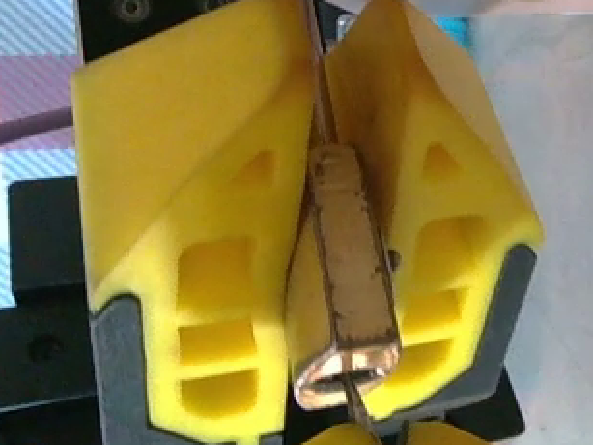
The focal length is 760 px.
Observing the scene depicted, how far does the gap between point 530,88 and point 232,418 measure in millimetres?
261

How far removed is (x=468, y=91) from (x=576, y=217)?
0.729ft

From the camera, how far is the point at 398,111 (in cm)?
8.8

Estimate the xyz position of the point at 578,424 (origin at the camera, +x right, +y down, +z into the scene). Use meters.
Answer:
(0.118, 0.084, 0.309)

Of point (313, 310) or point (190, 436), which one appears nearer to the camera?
point (313, 310)

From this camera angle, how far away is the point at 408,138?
8.7 centimetres

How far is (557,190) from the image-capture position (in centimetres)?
31.1

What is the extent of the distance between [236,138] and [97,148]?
23 mm

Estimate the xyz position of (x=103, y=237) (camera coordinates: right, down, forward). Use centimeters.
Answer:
(-2.2, 0.2, 9.2)

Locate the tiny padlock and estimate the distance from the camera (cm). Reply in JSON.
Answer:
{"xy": [350, 277], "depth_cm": 8.7}

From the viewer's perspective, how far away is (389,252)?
9.7 cm

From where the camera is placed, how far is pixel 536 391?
1.155 feet

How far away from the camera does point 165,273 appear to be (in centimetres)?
9.2

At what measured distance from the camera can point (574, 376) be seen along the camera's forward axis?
0.310 meters

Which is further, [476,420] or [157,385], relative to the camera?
[476,420]

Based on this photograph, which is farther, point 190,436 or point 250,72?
point 190,436

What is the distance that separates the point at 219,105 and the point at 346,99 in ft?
0.069

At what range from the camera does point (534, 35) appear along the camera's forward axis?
1.063 ft
